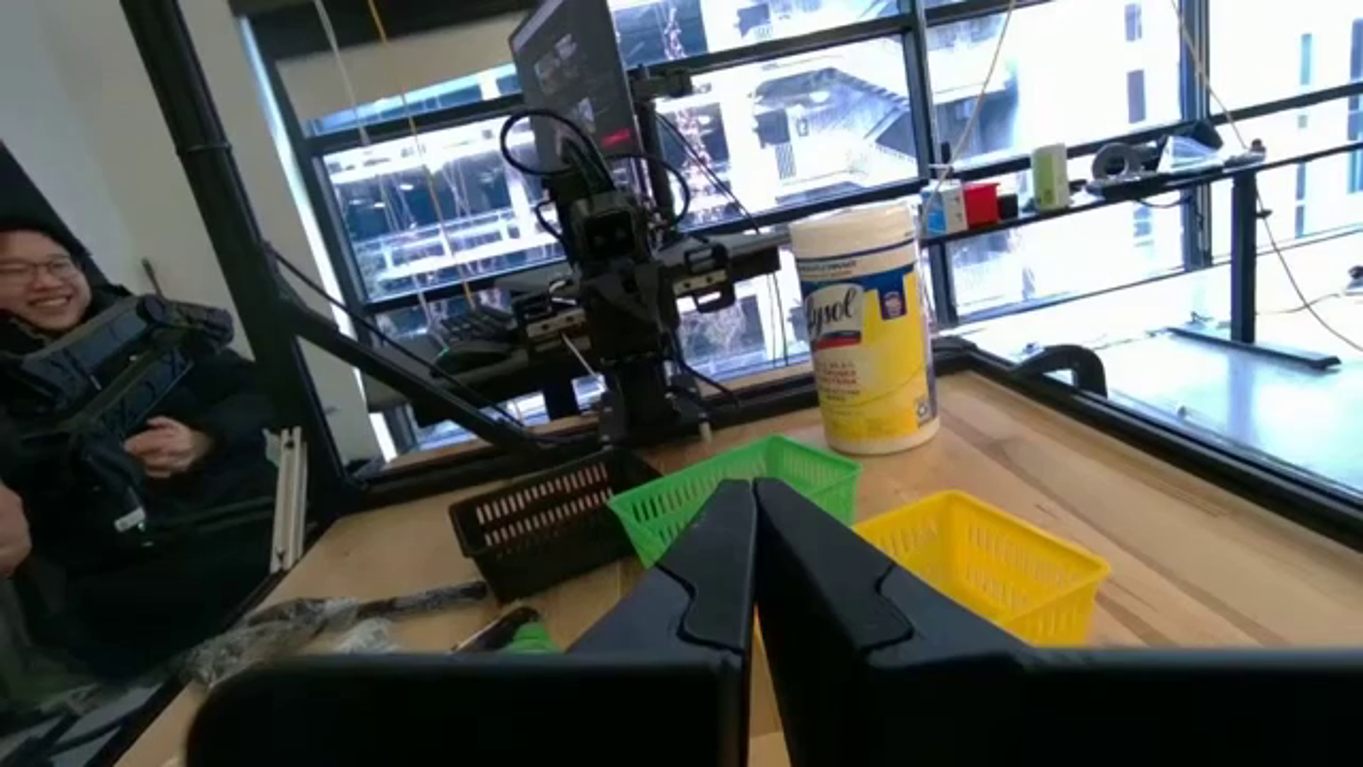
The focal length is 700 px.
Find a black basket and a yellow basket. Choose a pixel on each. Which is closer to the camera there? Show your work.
Black basket: at (542, 533), depth ≈ 50.9 cm
Yellow basket: at (995, 563), depth ≈ 38.3 cm
Compare the depths: 38.3 < 50.9
Closer: yellow basket
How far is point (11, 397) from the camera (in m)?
0.68
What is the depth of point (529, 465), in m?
0.77
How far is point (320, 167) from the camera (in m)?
3.32
